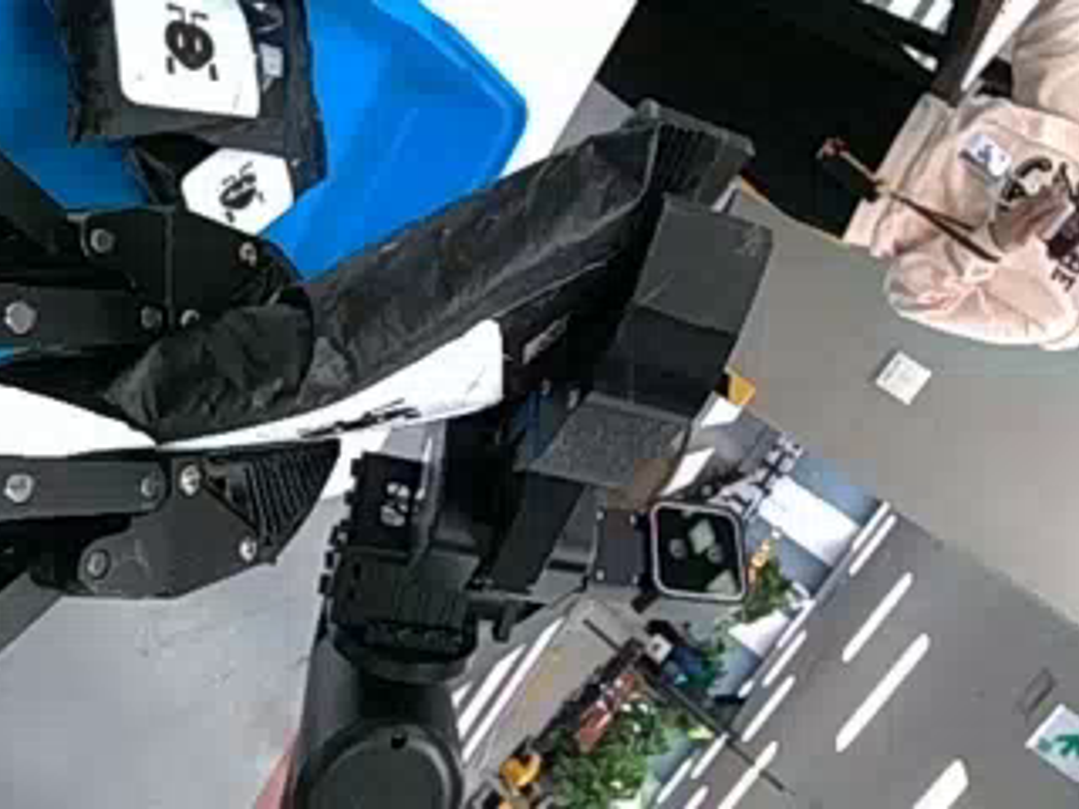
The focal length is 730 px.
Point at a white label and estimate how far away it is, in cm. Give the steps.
Location: (180, 38)
Edge pixels: (119, 58), (254, 58)
Size in pixels = 254 - 119 = 135 px
True size ≈ 6.2 cm
Depth = focal length × true size / size in pixels = 730 × 6.2 / 135 = 33.5 cm
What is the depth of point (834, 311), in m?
2.36
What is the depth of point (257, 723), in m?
2.87
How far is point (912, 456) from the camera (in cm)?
223.1
